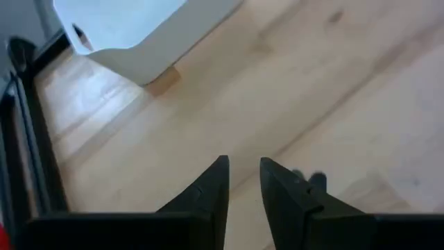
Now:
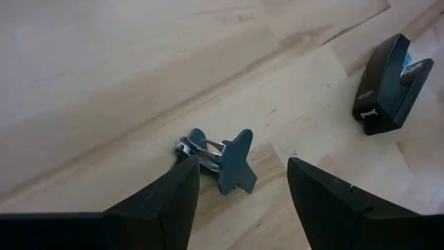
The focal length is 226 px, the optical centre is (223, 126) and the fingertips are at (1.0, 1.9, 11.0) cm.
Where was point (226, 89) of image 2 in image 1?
[325, 124]
